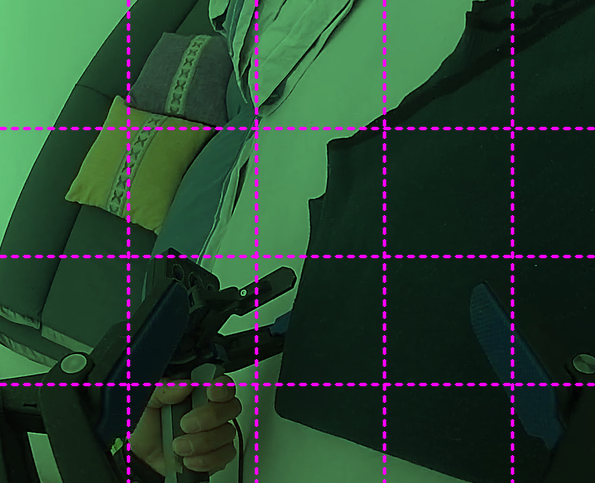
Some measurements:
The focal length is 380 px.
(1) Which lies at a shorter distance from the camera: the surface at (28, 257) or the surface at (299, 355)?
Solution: The surface at (299, 355).
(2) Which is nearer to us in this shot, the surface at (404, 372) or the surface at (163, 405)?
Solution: The surface at (404, 372).
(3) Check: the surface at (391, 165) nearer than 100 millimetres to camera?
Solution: No.
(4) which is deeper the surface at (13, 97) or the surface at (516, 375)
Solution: The surface at (13, 97).
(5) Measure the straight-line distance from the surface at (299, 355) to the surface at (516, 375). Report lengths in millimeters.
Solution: Roughly 247 millimetres.
